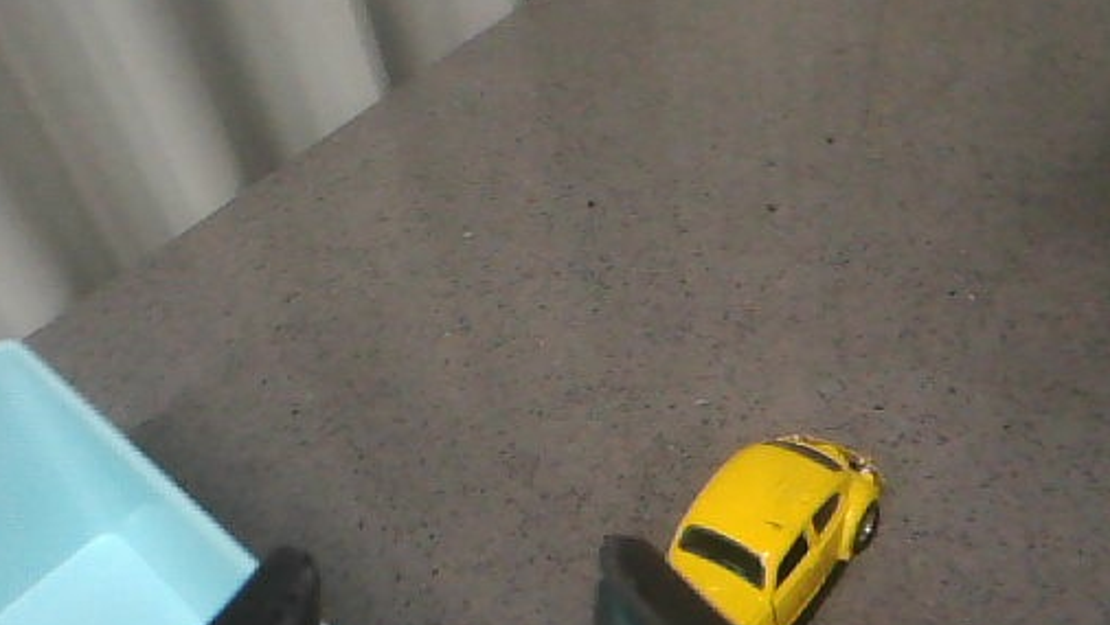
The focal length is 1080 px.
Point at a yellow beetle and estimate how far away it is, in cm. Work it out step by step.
Location: (788, 507)
Endpoints: (713, 476), (833, 567)
Size in pixels = sqrt((833 - 713)**2 + (567 - 476)**2) = 151 px
Physical size ~ 4.8 cm
Distance from the camera = focal length * physical size / size in pixels = 1080 * 4.8 / 151 = 34.3 cm
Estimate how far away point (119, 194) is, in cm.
63.5
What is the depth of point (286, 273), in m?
0.582
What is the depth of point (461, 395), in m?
0.479
